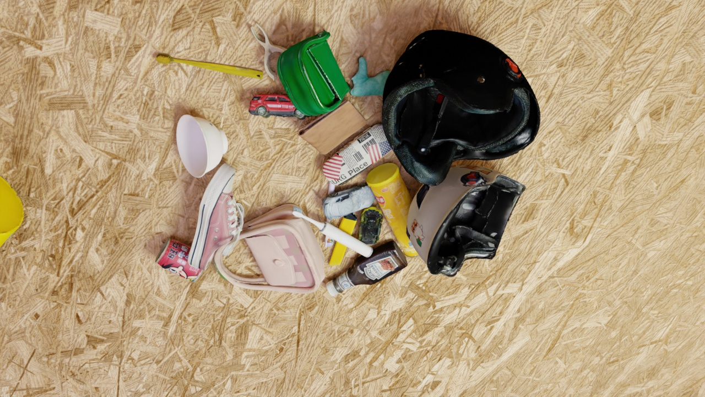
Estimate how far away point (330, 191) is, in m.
1.086
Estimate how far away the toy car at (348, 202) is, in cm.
107.1
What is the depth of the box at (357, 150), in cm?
102.4
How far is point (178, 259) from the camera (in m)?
1.068
